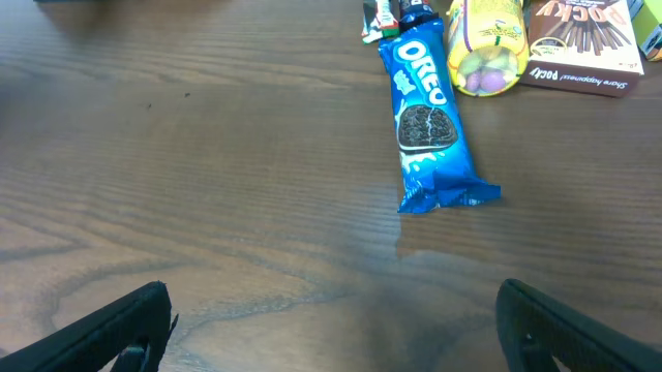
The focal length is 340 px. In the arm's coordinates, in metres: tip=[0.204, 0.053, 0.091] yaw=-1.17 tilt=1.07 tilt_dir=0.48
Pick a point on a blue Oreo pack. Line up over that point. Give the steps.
Blue Oreo pack: pixel (445, 184)
Going straight down, the gripper lands at: (355, 364)
Offset right in the picture ≈ 0.058 m
Offset up in the picture ≈ 0.089 m
Picture right, in the arm's axes = (cos(yaw), sin(yaw)) = (cos(-1.17), sin(-1.17)) = (0.390, -0.921)
Picture up, in the arm's axes = (-sin(yaw), cos(yaw)) = (0.921, 0.390)
Move = offset right × picture right + offset up × picture up = 0.058 × (0.390, -0.921) + 0.089 × (0.921, 0.390) = (0.105, -0.019) m
Target = tip + move = (0.204, 0.053) + (0.105, -0.019) = (0.309, 0.034) m
Distance to move = √(0.105² + (-0.019)²) = 0.107 m
Lined up already (within 0.02 m)? 0.107 ≥ 0.02, so no
